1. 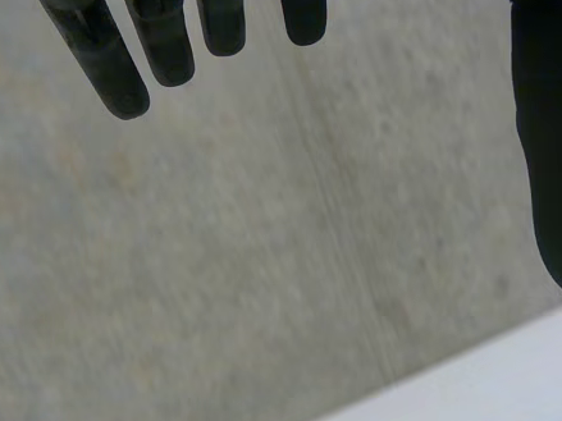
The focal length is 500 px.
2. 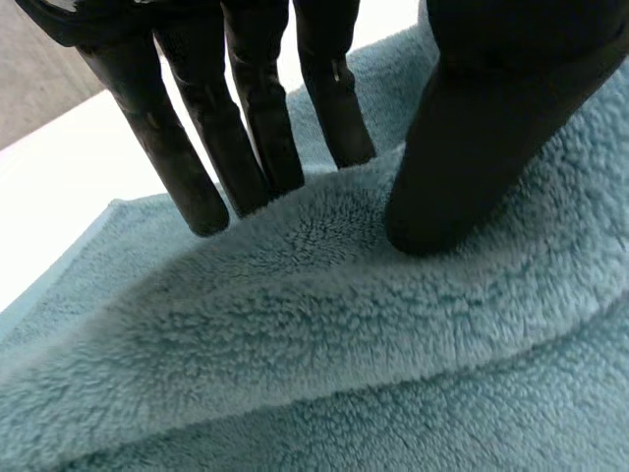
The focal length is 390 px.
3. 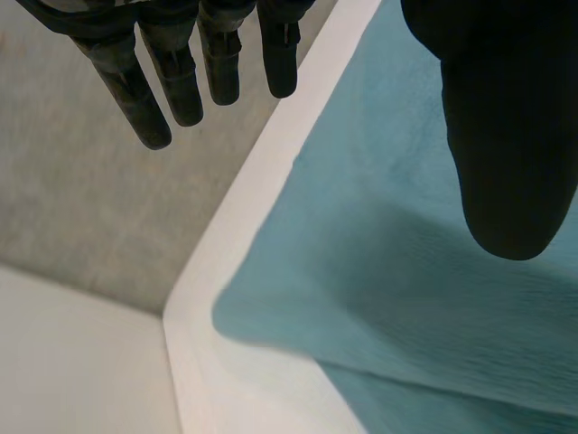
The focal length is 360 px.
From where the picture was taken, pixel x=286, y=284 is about 16 inches away.
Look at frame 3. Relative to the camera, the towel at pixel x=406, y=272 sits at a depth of 11 inches.
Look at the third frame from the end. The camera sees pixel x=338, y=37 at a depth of 28 inches.
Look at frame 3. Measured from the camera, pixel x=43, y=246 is 23 inches away.
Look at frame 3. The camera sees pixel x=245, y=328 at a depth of 17 inches.
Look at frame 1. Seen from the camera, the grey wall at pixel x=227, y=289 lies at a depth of 26 inches.
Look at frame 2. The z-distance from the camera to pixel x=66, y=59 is 21 inches.
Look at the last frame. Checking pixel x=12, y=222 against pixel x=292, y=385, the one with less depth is pixel x=292, y=385.
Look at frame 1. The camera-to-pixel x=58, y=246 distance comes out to 25 inches.
